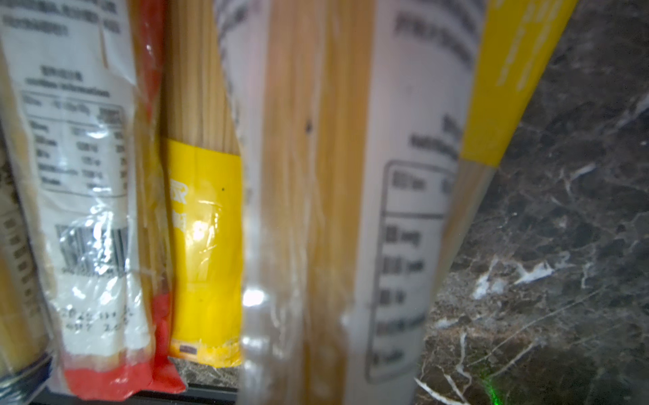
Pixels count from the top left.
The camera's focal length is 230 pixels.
[request] is the camera less than 7 inches away from pixel column 225, row 148
A. Yes
B. No
[reply] A
[request] What's the length of the vector from pixel column 229, row 202 to pixel column 485, row 327?
A. 36 inches
B. 12 inches
C. 20 inches
D. 7 inches
[reply] D
[request] Check: pixel column 188, row 227 nearer than 9 inches to camera?
A. Yes
B. No
[reply] A
[request] Out of pixel column 485, row 327 and pixel column 229, row 202, which is closer in?
A. pixel column 229, row 202
B. pixel column 485, row 327
[reply] A
